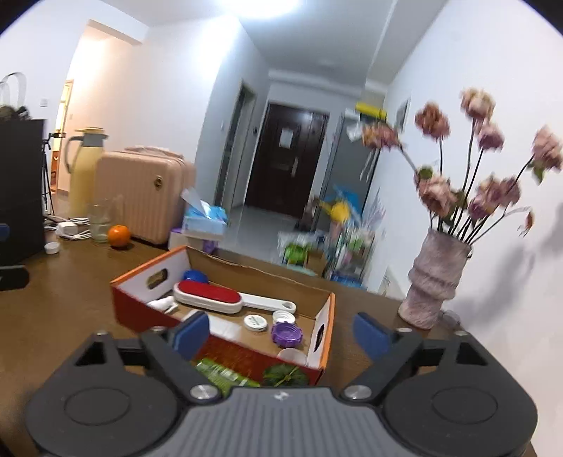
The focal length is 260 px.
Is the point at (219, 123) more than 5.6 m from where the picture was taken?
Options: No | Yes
No
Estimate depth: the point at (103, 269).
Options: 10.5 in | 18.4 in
18.4 in
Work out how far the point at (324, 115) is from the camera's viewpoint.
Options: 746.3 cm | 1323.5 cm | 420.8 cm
420.8 cm
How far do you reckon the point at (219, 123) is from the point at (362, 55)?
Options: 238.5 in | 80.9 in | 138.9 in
80.9 in
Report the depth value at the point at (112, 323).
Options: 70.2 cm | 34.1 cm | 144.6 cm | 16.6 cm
34.1 cm
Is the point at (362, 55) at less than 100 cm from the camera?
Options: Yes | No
No
